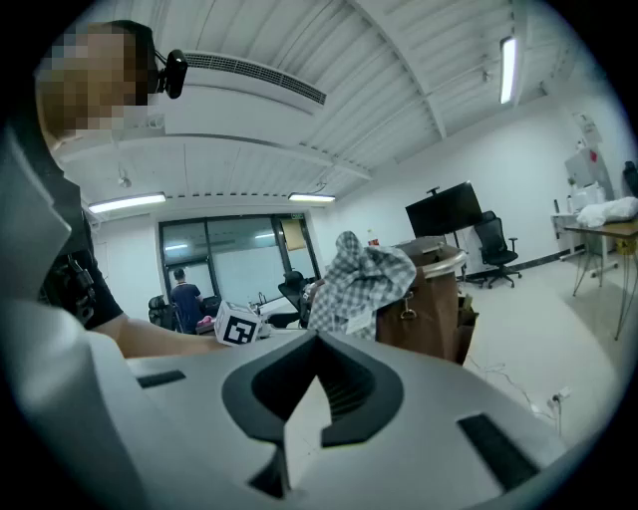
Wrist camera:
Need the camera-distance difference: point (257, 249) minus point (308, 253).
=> -0.75 meters
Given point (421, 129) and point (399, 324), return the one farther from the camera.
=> Point (421, 129)
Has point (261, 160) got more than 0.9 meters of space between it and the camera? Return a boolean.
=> True
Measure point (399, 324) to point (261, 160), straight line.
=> 2.71 meters
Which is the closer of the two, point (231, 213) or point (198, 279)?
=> Point (198, 279)
